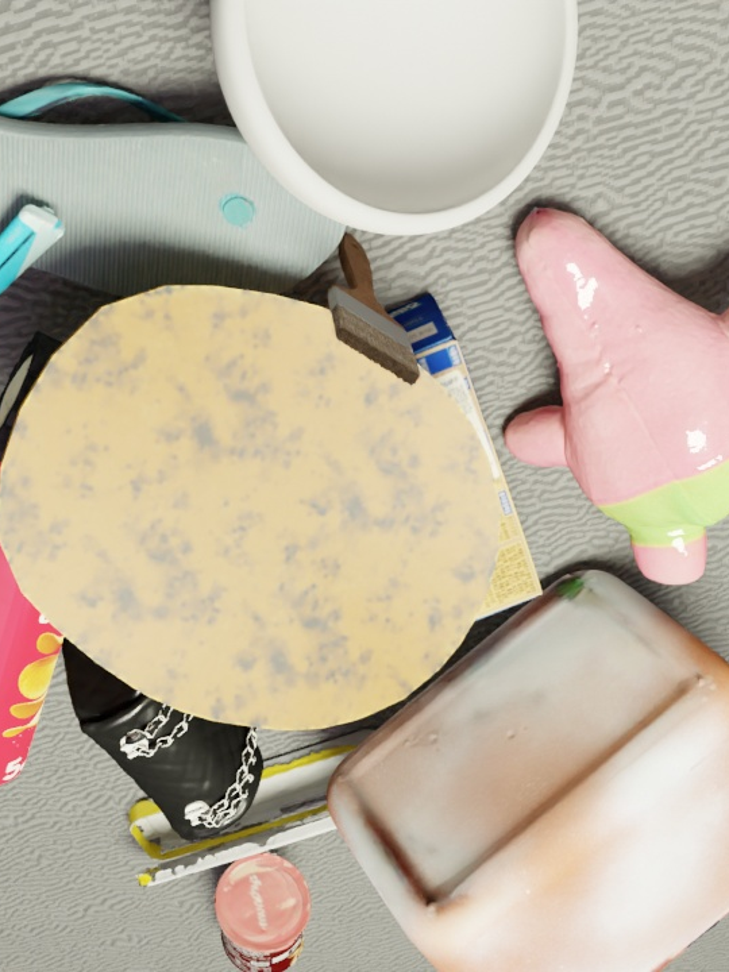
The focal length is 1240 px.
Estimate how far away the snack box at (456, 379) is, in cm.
73.2
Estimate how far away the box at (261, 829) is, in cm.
92.7
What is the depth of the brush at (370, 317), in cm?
60.3
